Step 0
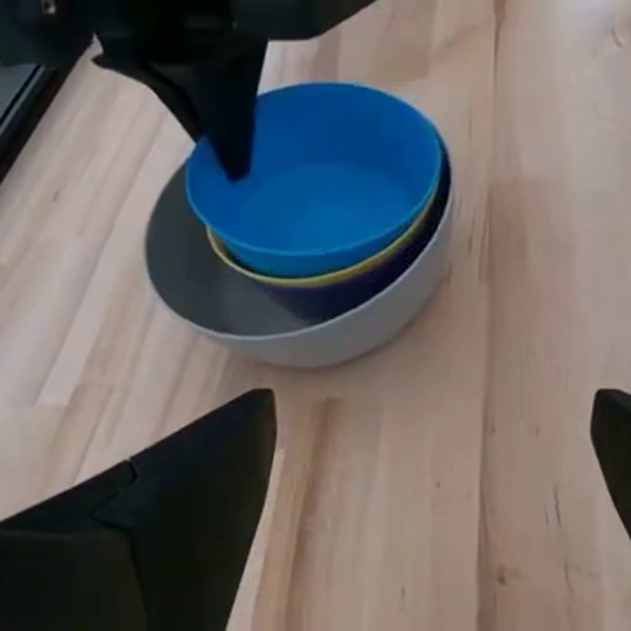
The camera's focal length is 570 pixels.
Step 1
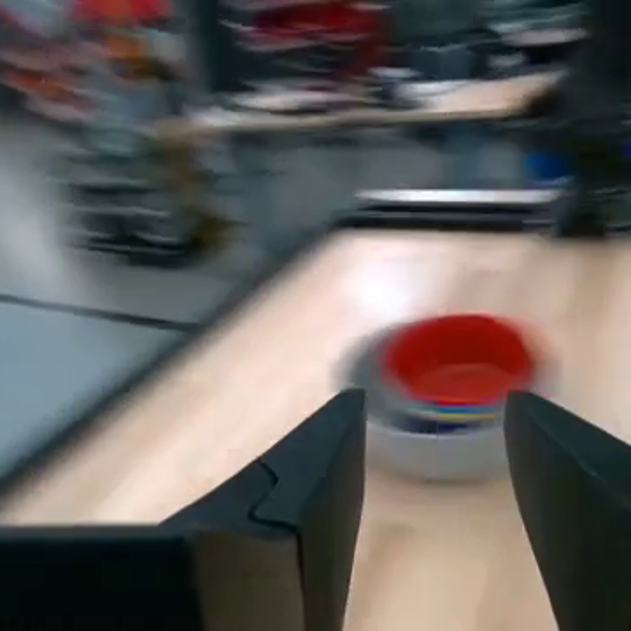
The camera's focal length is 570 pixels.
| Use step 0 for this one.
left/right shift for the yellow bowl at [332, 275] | left: 0.034 m |
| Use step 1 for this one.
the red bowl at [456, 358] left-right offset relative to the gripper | right: 0.046 m |
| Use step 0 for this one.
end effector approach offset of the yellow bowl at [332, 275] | 0.136 m |
